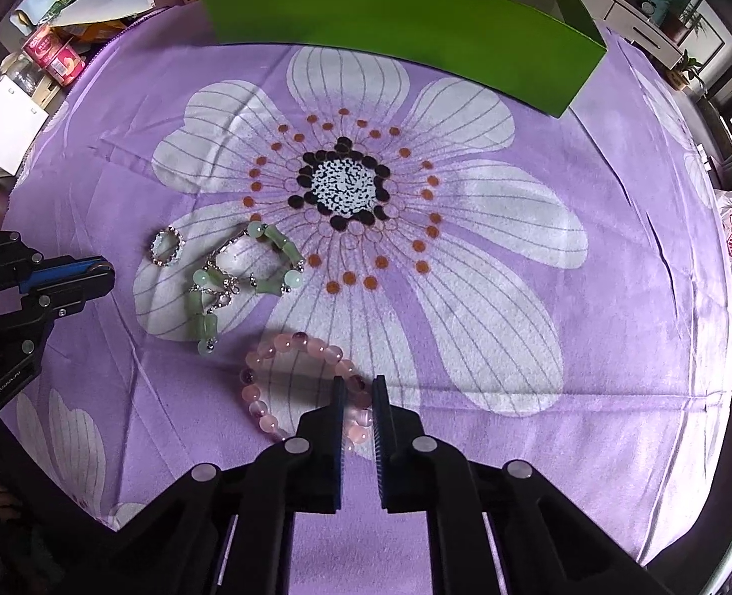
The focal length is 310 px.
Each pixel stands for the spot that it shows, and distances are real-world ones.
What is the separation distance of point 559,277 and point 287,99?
0.605ft

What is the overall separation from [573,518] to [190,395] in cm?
15.4

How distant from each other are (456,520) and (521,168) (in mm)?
170

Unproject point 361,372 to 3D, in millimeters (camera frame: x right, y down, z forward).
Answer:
(-2, 32, 129)

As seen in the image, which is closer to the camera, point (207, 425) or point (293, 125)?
point (207, 425)

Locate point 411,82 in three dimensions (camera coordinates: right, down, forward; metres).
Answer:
(0.030, -0.137, 0.160)

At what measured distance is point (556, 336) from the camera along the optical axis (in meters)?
0.131

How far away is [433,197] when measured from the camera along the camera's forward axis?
0.144 m

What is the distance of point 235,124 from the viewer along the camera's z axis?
0.152m

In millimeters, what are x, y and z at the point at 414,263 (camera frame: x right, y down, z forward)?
(22, -15, 136)

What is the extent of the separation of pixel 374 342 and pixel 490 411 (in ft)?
0.205

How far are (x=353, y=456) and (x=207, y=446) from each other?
70mm

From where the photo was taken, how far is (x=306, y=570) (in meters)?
0.107

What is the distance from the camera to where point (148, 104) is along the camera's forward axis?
16.0 centimetres

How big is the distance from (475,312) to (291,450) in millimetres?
98

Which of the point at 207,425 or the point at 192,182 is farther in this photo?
the point at 192,182

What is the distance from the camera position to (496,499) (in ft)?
0.194

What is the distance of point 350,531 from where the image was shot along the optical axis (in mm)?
114

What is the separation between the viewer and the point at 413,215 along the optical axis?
14.2 cm

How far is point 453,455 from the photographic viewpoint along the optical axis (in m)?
0.069
